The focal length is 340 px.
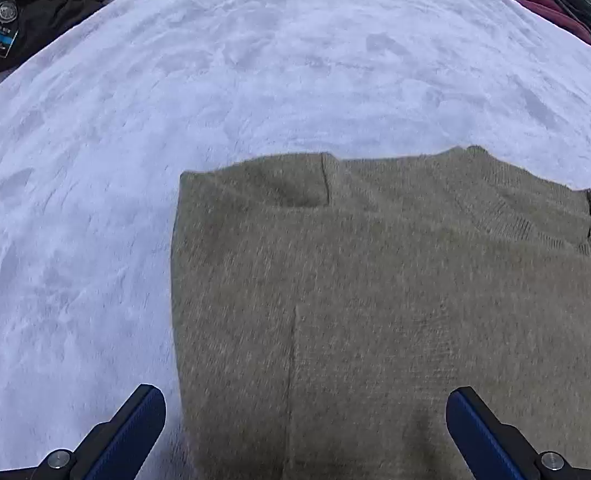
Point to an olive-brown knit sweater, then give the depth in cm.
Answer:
(410, 311), 16.1 cm

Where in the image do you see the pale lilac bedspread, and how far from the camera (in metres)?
(82, 191), 0.205 metres

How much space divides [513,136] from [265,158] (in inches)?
8.70

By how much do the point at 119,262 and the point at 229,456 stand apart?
0.125 m

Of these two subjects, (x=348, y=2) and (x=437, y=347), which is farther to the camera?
(x=348, y=2)

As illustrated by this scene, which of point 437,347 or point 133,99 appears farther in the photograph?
point 133,99

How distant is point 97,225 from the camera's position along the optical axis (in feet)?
0.628

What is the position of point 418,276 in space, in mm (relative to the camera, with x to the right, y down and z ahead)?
(65, 18, 171)

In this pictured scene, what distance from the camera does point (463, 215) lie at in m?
0.198

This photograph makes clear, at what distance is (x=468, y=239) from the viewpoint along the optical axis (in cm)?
18.2

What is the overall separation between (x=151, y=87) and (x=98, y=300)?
0.191 meters

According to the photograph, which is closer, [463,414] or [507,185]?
[463,414]

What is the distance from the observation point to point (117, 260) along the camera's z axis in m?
0.181

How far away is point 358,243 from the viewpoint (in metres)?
0.181

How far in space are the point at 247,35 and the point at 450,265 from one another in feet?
0.942

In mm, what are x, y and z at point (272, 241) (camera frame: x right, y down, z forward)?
(-12, 1, 182)

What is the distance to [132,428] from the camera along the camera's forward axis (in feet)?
0.261

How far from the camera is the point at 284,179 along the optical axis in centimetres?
20.6

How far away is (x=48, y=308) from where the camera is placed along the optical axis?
16.5cm
